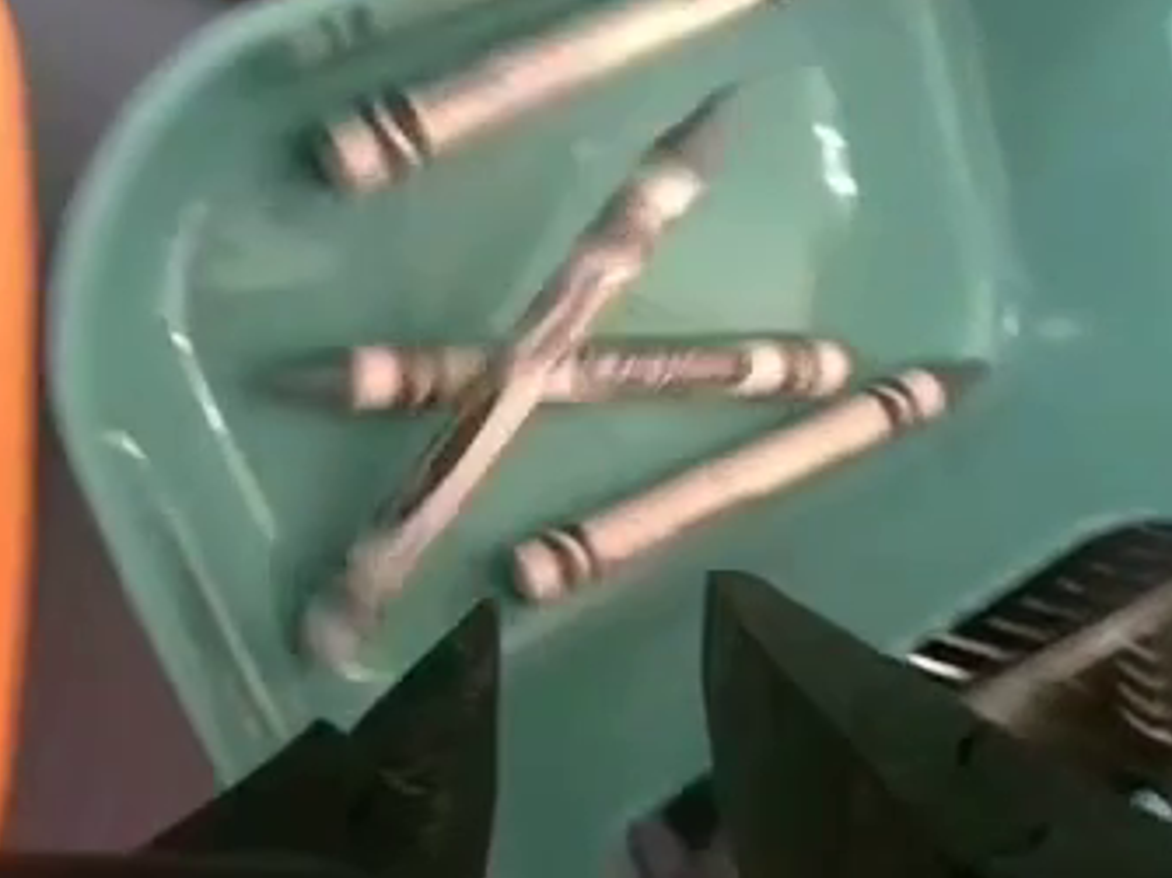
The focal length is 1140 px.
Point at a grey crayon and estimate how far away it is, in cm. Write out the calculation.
Location: (662, 187)
Opposite edges: (322, 655), (726, 92)
Span in the image = √((726 - 322)² + (655 - 92)²) = 693 px
Physical span ≈ 9.9 cm
Depth = focal length · physical span / span in the image = 1140 · 9.9 / 693 = 16.3 cm
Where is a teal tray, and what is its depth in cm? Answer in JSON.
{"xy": [953, 211], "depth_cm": 18.5}
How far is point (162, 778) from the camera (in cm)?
15.8
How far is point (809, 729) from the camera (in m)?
0.076
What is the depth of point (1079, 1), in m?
0.164
